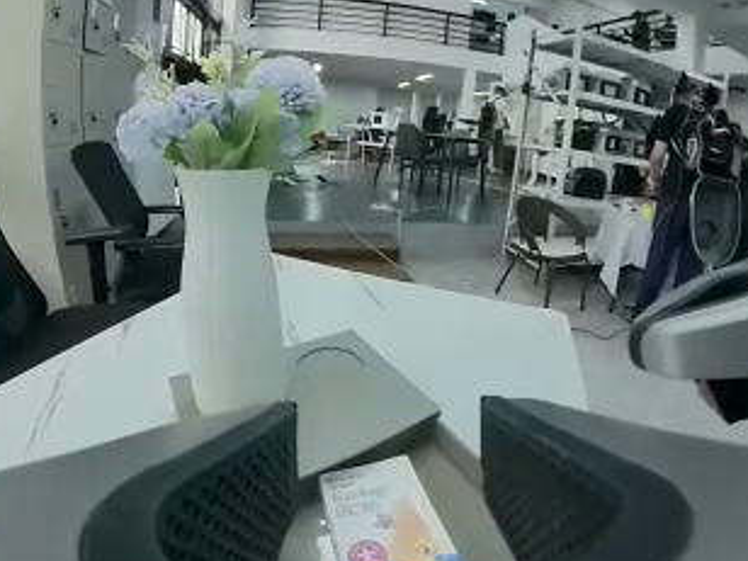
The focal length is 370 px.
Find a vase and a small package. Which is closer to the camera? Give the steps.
Vase: pixel (236, 358), depth ≈ 29.9 cm
Small package: pixel (399, 559), depth ≈ 22.6 cm
Depths: 22.6 < 29.9
Closer: small package
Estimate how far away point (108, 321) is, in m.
0.90
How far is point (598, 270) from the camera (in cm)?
265.9
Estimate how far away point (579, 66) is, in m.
2.27
